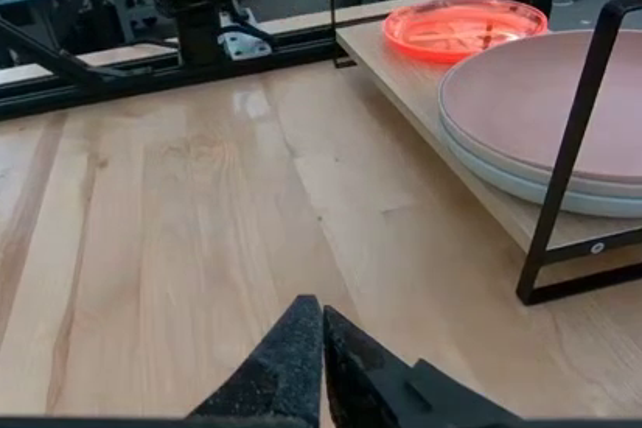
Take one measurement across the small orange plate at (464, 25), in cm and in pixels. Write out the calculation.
Physical span ≈ 15.1 cm
Opposite edges: (387, 44), (544, 14)
Span in pixels = √((544 - 387)² + (44 - 14)²) = 160 px
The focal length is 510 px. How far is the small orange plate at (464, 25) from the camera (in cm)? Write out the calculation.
Distance = focal length × physical span / span in pixels = 510 × 15.1 / 160 = 48.1 cm
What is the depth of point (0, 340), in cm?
33.4
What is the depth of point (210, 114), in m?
0.549
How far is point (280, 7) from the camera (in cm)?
316.1
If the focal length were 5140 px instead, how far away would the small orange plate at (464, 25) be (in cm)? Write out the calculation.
Distance = focal length × physical span / span in pixels = 5140 × 15.1 / 160 = 485.1 cm
